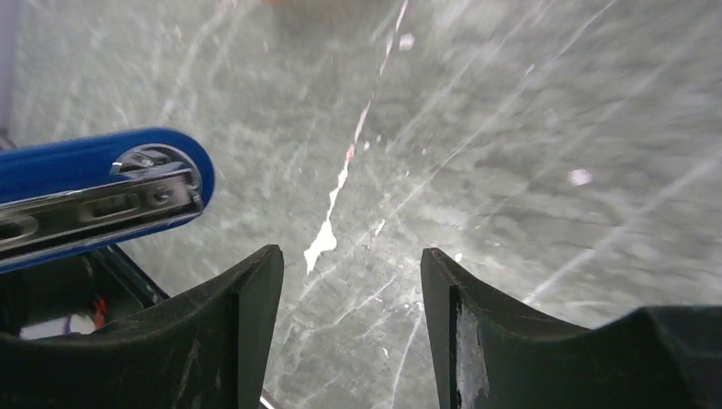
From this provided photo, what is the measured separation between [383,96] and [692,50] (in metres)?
0.137

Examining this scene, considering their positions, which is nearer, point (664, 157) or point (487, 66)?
point (664, 157)

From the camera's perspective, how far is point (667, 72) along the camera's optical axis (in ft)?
0.513

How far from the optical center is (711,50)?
5.87 inches

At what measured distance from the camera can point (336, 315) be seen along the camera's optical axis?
25.1 cm

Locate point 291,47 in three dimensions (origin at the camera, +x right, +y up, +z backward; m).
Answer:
(-0.045, 0.101, -0.258)

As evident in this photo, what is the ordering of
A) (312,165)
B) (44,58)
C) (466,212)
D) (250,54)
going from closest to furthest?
(466,212), (312,165), (250,54), (44,58)

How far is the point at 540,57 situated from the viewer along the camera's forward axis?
18.1 cm

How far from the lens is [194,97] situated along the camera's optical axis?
1.027 ft

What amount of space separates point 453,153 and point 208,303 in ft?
0.489

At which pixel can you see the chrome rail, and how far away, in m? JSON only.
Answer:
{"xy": [81, 213], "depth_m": 0.120}

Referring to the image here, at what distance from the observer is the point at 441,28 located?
205 mm

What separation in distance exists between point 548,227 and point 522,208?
0.015 metres

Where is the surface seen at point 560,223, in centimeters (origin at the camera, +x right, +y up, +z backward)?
(9.1, -0.9, -18.0)

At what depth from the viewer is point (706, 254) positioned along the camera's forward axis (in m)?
0.153

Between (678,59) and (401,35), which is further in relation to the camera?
(401,35)

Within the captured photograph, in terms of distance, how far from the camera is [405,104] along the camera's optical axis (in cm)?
21.8

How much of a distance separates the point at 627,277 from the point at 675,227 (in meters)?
0.027
